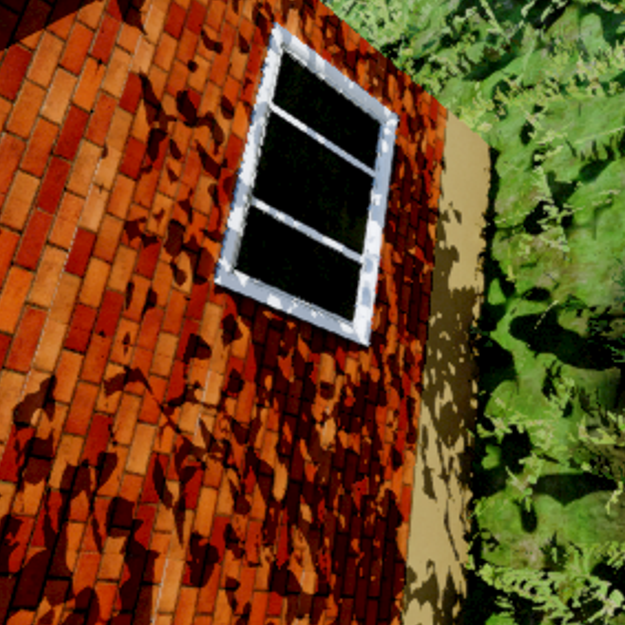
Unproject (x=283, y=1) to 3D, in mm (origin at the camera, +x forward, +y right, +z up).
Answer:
(5006, -207, 2323)

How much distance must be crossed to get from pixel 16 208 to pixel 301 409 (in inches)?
84.7

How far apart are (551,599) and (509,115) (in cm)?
435

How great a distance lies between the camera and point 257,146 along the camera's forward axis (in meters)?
4.66

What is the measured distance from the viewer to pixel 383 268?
549 centimetres

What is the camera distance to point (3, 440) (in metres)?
3.47

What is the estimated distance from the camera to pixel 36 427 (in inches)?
141

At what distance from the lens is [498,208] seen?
6.63m

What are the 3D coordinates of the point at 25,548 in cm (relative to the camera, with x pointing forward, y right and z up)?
(351, -127, -103)

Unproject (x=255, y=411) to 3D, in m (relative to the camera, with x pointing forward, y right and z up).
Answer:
(4.49, -0.33, -0.57)

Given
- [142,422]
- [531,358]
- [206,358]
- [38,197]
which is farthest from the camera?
[531,358]

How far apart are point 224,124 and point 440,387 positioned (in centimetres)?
278

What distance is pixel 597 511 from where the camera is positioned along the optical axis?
5201mm

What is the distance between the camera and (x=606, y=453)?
526cm

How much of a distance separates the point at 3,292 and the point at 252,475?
1.80 metres

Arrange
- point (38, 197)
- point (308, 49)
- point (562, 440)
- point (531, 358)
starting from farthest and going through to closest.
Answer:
point (531, 358) → point (562, 440) → point (308, 49) → point (38, 197)

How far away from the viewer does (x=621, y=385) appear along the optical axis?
530 cm

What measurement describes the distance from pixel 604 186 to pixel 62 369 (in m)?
4.55

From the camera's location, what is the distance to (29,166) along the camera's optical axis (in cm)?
362

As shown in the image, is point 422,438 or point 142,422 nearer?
point 142,422

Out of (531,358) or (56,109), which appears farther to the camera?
(531,358)

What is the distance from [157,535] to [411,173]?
3.44 m
